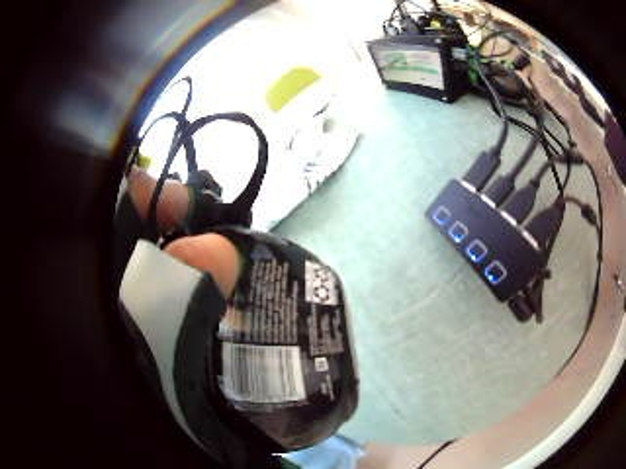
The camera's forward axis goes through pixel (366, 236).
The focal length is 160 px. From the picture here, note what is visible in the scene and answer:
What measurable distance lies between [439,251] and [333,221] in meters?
0.12

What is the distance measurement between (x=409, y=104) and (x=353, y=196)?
162 mm

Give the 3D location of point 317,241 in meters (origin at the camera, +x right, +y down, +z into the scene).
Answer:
(-0.058, 0.006, 0.184)

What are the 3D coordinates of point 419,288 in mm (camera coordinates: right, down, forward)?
(46, 45, 130)

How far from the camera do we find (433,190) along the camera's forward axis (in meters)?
0.14

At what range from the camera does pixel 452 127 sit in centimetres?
14.2

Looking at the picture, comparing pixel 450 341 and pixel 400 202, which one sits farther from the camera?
pixel 400 202

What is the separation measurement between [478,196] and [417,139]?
108 mm

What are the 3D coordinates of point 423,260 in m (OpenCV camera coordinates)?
(0.049, 0.021, 0.134)

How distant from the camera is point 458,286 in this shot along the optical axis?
4.59 inches

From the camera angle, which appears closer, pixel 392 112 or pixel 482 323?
pixel 482 323

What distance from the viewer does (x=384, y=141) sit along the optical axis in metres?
0.17

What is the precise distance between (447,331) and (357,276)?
0.326 feet

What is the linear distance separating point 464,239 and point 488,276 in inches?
1.22

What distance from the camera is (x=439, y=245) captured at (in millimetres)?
131

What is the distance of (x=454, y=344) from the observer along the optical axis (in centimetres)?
10.4

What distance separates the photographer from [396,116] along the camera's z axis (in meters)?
0.17

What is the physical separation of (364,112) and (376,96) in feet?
0.15

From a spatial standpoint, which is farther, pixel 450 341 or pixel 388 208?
pixel 388 208

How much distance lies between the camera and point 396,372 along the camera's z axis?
0.376 feet

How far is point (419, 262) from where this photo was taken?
135 mm
